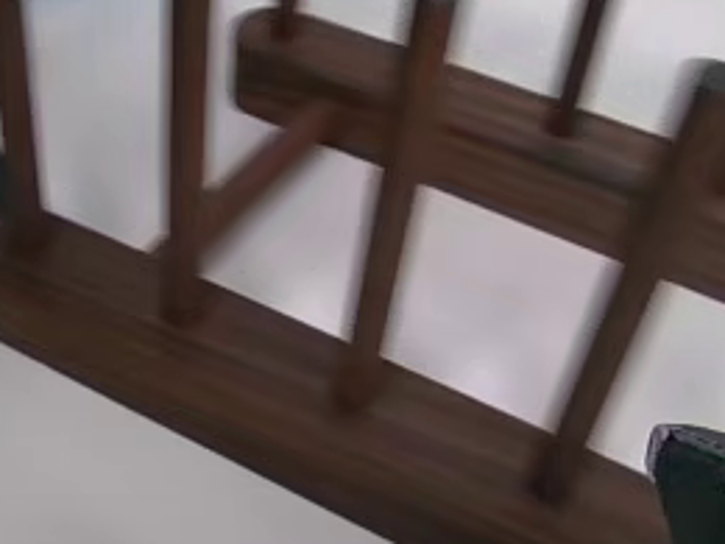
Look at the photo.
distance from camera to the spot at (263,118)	12 in
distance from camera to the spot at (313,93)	12 in
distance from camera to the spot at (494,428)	8 in
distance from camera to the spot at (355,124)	11 in
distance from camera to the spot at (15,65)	8 in
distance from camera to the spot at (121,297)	8 in
